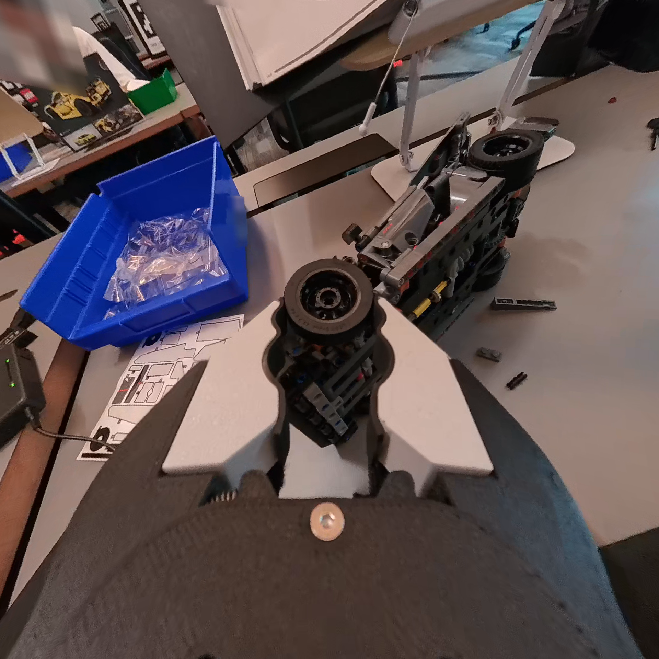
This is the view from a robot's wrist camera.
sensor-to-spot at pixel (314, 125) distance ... 115.2 centimetres
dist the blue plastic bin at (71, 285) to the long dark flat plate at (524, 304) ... 48.9 centimetres
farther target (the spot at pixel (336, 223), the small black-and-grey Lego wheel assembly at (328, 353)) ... the spot at pixel (336, 223)
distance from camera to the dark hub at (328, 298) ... 13.7 centimetres
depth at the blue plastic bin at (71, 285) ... 33.1 centimetres
